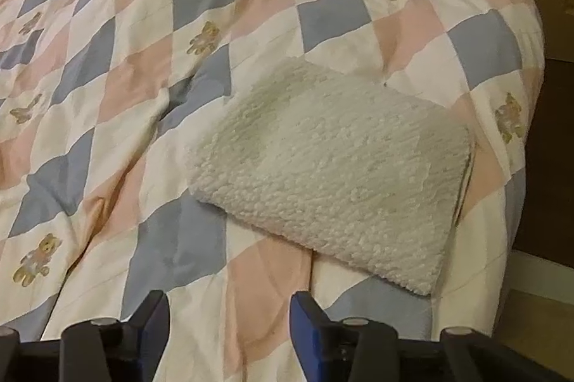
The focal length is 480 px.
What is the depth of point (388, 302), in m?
0.43
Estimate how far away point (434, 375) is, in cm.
8.9
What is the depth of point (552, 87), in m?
1.27
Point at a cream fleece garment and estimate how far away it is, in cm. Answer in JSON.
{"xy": [334, 175], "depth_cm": 47.2}
